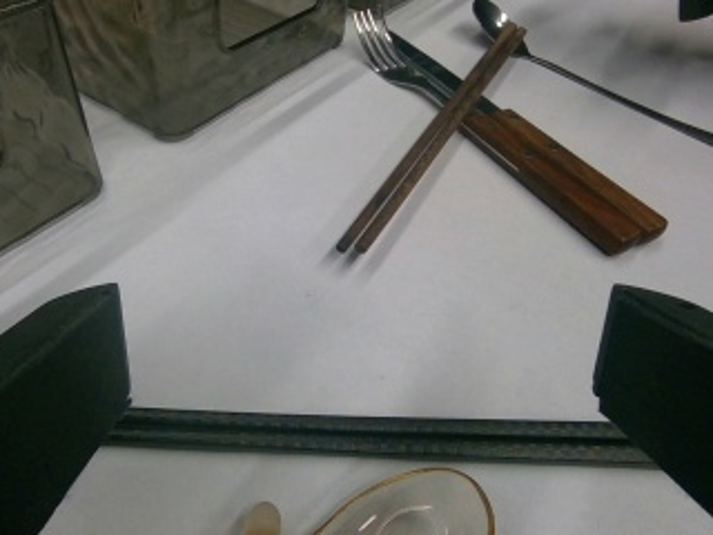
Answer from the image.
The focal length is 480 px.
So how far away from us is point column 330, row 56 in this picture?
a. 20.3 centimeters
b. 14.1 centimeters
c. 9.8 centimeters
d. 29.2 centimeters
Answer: d.
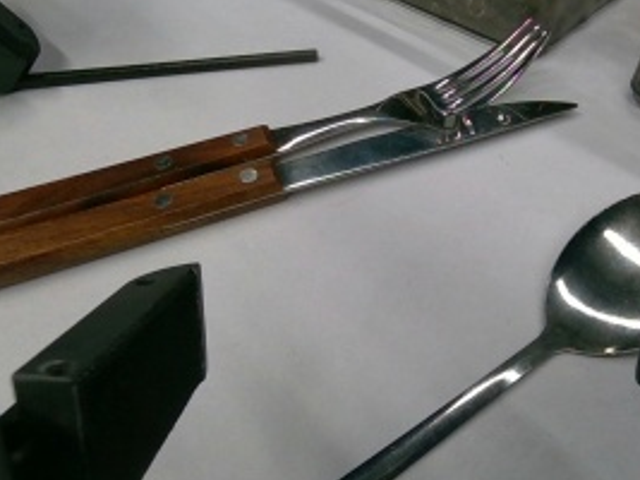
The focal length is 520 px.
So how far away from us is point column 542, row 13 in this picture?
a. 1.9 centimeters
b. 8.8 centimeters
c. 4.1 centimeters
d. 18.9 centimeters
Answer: d.
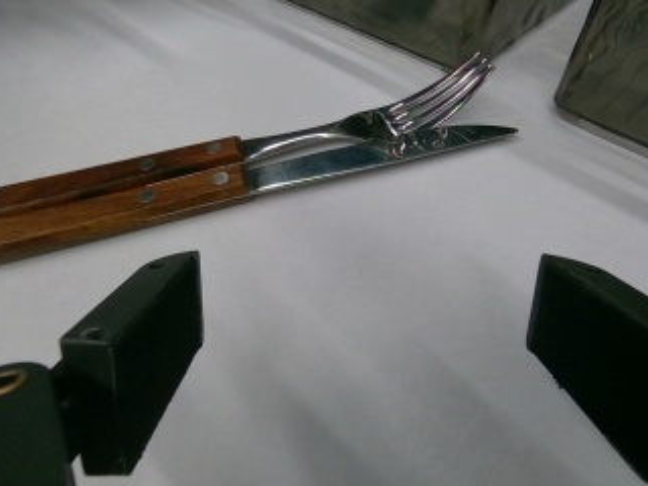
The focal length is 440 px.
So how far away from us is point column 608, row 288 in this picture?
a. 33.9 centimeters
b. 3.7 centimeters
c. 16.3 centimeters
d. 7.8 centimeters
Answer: d.
